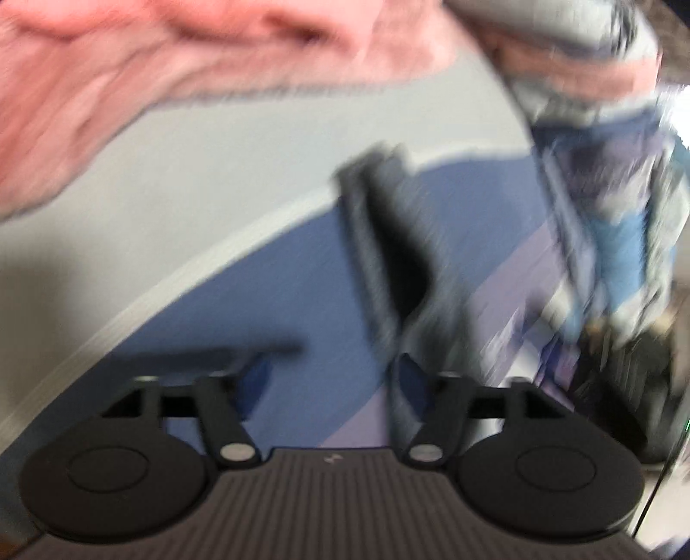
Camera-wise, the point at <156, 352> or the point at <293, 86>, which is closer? point at <156, 352>
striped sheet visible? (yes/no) yes
